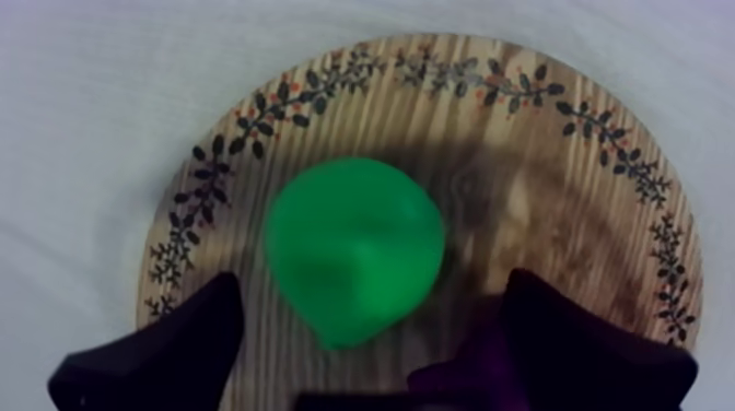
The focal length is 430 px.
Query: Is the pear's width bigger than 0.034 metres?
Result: yes
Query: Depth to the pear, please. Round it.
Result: 0.14 metres
